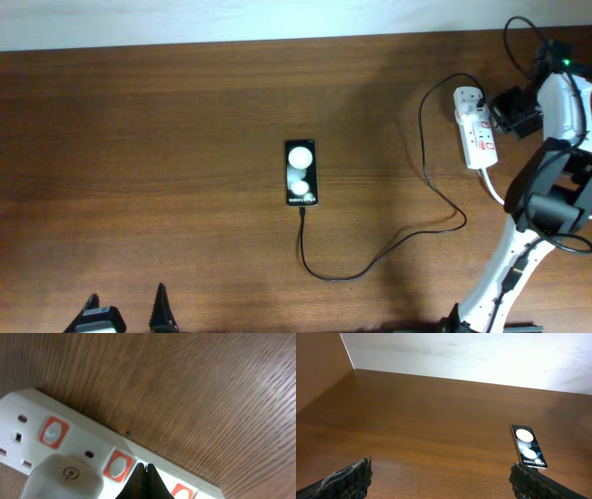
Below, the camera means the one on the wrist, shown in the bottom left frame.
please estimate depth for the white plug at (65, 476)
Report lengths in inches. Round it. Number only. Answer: 3
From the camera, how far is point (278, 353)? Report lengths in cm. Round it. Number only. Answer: 10
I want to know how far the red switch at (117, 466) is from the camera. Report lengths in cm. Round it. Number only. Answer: 11
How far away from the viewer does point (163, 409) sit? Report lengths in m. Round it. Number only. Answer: 0.12
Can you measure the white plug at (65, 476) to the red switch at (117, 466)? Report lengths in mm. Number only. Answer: 36
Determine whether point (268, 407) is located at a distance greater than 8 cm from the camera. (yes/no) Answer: Yes
